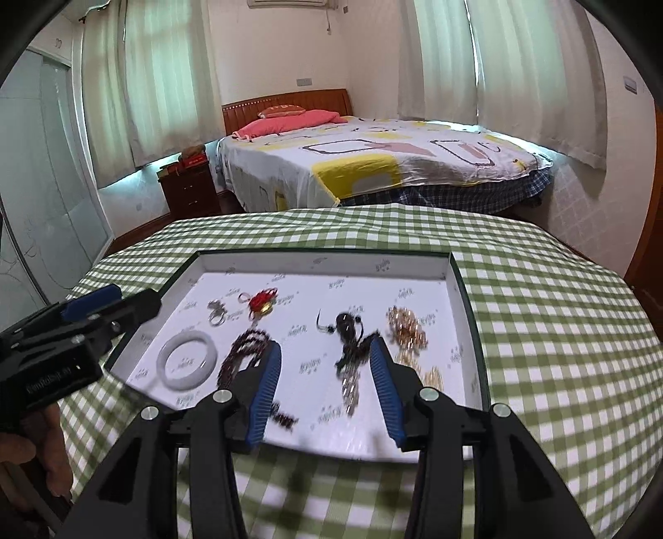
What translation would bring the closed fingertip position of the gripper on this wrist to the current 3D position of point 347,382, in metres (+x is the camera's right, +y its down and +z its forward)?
(0.018, 0.040, 0.060)

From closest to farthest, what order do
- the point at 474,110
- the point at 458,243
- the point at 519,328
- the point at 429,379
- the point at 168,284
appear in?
the point at 429,379 < the point at 519,328 < the point at 168,284 < the point at 458,243 < the point at 474,110

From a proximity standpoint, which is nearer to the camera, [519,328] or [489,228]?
[519,328]

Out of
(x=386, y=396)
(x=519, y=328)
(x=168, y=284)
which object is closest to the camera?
(x=386, y=396)

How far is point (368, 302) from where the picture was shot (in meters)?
0.257

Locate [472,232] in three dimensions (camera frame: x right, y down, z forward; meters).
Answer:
(0.260, -0.092, 0.386)

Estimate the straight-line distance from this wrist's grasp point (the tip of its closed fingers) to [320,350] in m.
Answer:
0.090

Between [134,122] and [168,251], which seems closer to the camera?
[168,251]

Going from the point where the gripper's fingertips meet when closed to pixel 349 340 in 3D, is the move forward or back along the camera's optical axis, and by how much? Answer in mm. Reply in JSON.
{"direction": "forward", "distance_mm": 93}

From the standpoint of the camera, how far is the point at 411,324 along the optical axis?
214 mm

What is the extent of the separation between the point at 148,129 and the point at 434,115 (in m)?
2.338

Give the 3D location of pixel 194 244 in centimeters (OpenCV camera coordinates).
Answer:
(-23.9, -7.6, 42.4)

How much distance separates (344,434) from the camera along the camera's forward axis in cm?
15.6

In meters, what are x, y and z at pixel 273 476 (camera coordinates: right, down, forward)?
(-0.034, 0.130, 0.135)

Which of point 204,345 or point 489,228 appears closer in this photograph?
point 204,345

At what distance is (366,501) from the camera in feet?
0.380

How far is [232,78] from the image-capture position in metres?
1.708

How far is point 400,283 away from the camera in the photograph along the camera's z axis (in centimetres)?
27.2

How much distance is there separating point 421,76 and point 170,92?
209.0 centimetres

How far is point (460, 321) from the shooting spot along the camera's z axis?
0.203 m

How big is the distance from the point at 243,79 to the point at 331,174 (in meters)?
2.297

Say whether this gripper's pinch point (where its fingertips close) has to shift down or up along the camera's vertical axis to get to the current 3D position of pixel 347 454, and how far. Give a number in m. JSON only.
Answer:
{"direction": "down", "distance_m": 0.078}

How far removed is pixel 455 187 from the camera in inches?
25.60

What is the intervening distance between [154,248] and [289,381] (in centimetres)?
44.4

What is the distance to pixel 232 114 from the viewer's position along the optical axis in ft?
6.119

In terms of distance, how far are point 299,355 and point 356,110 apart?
9.336 ft

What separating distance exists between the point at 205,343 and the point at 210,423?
0.193m
